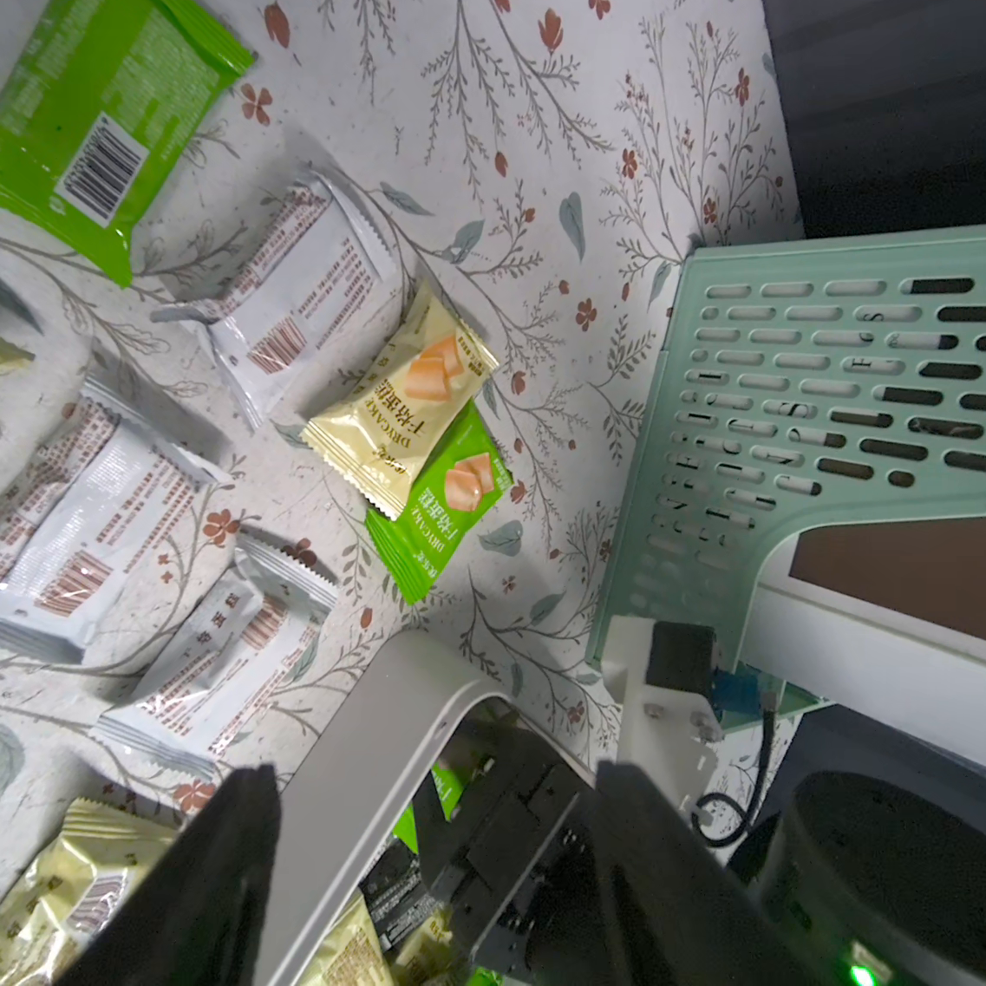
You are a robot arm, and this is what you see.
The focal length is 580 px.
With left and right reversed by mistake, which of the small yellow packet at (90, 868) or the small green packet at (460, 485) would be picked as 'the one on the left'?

the small green packet

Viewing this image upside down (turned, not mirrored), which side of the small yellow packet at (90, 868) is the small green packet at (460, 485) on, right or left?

left

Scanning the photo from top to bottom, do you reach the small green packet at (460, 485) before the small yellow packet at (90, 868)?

yes

